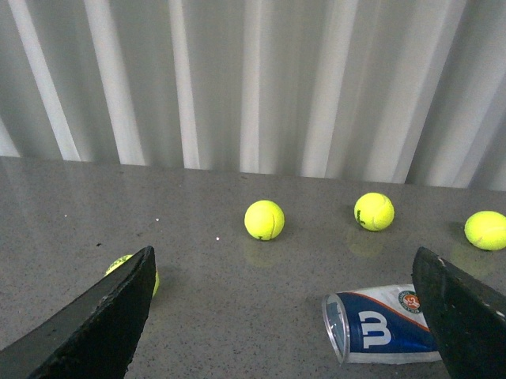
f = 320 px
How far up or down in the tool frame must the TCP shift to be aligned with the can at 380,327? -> Down by 22.4 centimetres
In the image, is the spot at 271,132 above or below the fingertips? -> Above
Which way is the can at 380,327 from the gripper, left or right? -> Right
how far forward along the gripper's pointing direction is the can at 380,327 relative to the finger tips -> 14.3 centimetres
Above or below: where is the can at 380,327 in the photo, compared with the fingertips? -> Below
